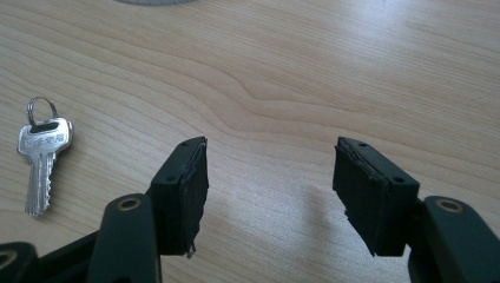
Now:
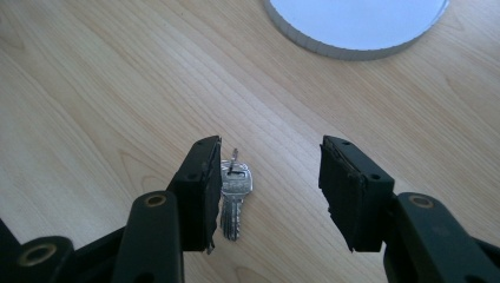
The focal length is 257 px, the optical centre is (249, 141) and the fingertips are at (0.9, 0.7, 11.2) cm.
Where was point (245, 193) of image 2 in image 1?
[60, 149]
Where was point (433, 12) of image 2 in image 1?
out of view
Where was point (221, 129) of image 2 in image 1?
[39, 95]
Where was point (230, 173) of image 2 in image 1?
[35, 129]
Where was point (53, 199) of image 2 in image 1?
out of view
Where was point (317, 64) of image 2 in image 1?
[153, 12]
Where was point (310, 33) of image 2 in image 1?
out of view
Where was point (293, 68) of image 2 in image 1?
[126, 22]
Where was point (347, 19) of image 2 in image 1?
out of view
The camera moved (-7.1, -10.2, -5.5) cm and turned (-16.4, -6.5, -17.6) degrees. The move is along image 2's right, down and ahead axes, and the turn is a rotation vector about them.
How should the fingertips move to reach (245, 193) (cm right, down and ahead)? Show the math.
In image 1: (60, 149)
Lens distortion: small
Corrected for the turn = (60, 149) rotated by (16.4, 6.5, 17.6) degrees = (109, 24)
Shift in y = 24 - 193 = -169 px
Pixels from centre = 24 - 141 = -117 px
Depth = (focal length * move down - pixels from centre * move ahead) / shift = (257 * (-10.2) - (-117) * (-5.5)) / (-169) = (-2621.4 - 643.5) / (-169) = -3264.9 / (-169) = 19.3 cm
Right of the camera = (x - centre x) * depth / focal length = (245 - 249) * 19.3 / 257 = -0.3 cm
Down from the camera = (y - centre y) * depth / focal length = (193 - 141) * 19.3 / 257 = 3.9 cm
Offset = (right, down, depth) - fingertips = (-0.3, 3.9, 19.3) - (0.9, 0.7, 11.2) = (-1.2, 3.2, 8.1) cm
Between the fingers? no
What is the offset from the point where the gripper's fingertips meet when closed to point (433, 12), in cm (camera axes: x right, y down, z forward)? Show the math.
In image 1: out of view, so can't triangulate
Depth ≈ 21.7 cm
Right of the camera ≈ 15.7 cm
Down from the camera ≈ -11.0 cm
Offset = (right, down, depth) - fingertips = (15.7, -11.0, 21.7) - (0.9, 0.7, 11.2) = (14.8, -11.7, 10.5) cm
Between the fingers? no
